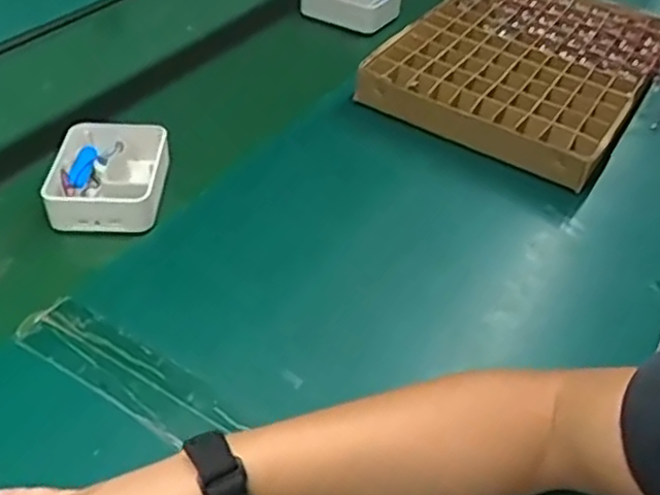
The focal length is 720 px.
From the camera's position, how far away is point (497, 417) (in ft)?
1.490

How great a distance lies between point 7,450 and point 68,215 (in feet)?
0.791

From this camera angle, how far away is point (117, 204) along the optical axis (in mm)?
659

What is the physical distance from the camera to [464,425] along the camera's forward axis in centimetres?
45.1

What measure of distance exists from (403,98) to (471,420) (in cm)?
44.3

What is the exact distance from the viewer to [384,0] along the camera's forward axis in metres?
1.010

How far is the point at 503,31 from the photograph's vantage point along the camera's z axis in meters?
0.927

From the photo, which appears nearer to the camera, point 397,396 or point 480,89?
point 397,396

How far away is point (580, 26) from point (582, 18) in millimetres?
43

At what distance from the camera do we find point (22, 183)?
727mm

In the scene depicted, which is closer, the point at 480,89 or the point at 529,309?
the point at 529,309

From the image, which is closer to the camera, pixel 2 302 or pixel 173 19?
pixel 2 302

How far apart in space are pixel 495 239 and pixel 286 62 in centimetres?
52.3

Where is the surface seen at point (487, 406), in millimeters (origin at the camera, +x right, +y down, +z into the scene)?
(100, 101, 459)

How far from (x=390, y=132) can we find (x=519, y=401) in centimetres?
44.6

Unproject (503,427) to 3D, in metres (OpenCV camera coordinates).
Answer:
(0.109, 0.113, 0.452)

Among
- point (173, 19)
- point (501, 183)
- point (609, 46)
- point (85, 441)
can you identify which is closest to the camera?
point (85, 441)

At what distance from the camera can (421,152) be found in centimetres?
80.9

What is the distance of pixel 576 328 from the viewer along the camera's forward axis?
0.633 metres

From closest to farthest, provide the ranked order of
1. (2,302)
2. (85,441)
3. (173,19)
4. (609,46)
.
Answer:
(85,441), (2,302), (609,46), (173,19)

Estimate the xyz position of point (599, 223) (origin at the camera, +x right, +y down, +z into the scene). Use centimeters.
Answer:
(28.0, -2.5, 74.6)

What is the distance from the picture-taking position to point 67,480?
1.613 feet

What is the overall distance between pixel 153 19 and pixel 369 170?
492 millimetres
